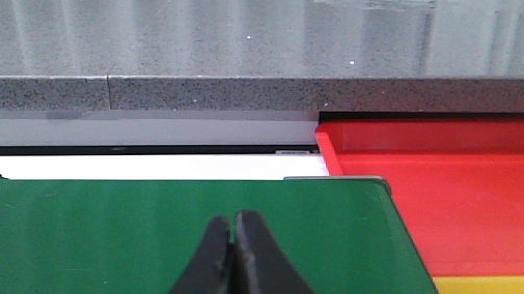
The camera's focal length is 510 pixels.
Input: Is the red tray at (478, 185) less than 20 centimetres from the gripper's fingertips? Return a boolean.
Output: False
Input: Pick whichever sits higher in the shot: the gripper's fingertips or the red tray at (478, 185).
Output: The red tray at (478, 185).
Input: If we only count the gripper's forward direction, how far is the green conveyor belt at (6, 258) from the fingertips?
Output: 15.6 centimetres.
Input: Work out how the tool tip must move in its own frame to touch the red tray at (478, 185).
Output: 23.7 centimetres to the right, then 16.5 centimetres down, then 33.4 centimetres forward.
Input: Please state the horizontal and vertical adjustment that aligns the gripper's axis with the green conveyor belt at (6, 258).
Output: 13.4 centimetres to the left, then 11.4 centimetres down.
